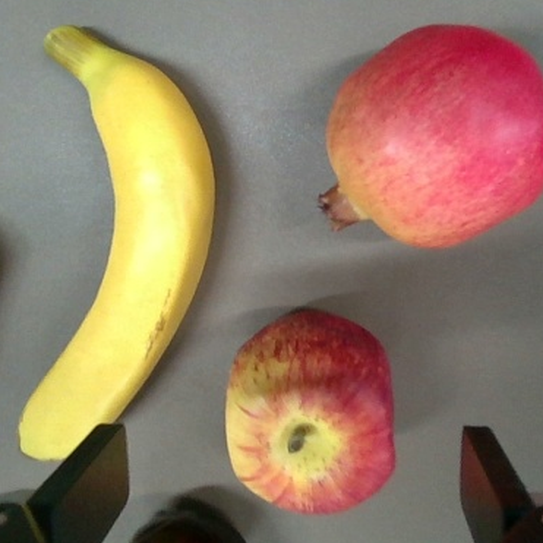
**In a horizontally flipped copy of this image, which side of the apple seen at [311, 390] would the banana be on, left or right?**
right

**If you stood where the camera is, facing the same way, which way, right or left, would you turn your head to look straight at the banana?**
left

